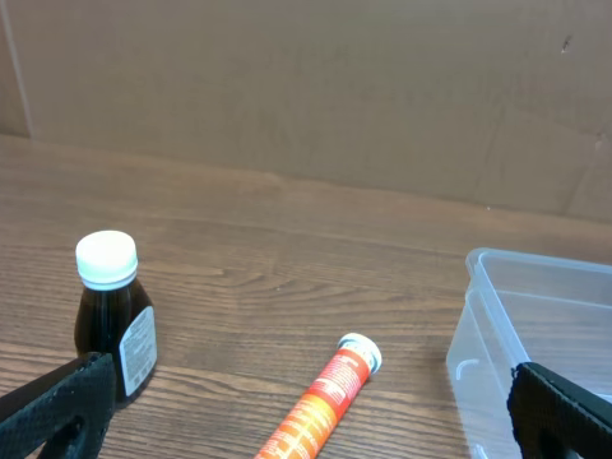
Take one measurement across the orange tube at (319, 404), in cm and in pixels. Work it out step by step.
Real size ~ 2.6 cm
Edges: (305, 394), (339, 419)
Size in pixels = sqrt((339 - 305)**2 + (419 - 394)**2) = 42 px
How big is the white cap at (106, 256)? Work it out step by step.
Real size ~ 3.3 cm
Edges: (104, 231), (110, 290)
Size in pixels = sqrt((110 - 104)**2 + (290 - 231)**2) = 59 px
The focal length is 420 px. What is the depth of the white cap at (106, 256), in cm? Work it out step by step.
Distance from the camera = focal length * real size / size in pixels = 420 * 3.3 / 59 = 23.5 cm
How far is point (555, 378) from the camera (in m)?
0.082
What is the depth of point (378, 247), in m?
0.472
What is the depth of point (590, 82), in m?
0.532
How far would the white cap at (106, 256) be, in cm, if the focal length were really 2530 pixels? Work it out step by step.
Distance from the camera = focal length * real size / size in pixels = 2530 * 3.3 / 59 = 141.5 cm
